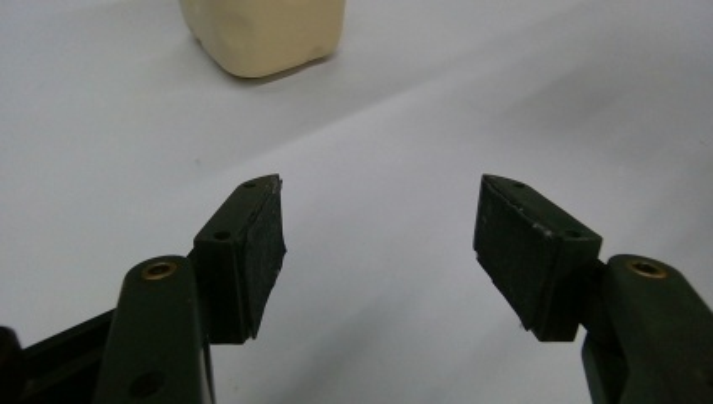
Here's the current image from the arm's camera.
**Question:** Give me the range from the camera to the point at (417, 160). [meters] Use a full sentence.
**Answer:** The camera is separated from the point at (417, 160) by 0.196 metres.

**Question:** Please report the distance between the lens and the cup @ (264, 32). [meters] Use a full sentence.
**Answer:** The picture puts the cup @ (264, 32) at a depth of 0.191 metres.

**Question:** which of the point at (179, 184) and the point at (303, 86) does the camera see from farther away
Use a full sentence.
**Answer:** Of the point at (179, 184) and the point at (303, 86), the one with the larger depth is the point at (303, 86).

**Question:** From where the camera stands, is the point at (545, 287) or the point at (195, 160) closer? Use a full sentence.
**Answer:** From the camera's viewpoint, the closer of the point at (545, 287) and the point at (195, 160) is the point at (545, 287).

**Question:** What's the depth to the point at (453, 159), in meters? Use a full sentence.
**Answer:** The estimated depth of the point at (453, 159) from the camera is 0.200 metres.

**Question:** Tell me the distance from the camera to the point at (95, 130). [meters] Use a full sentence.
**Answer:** From the lens, the point at (95, 130) is about 0.180 metres away.

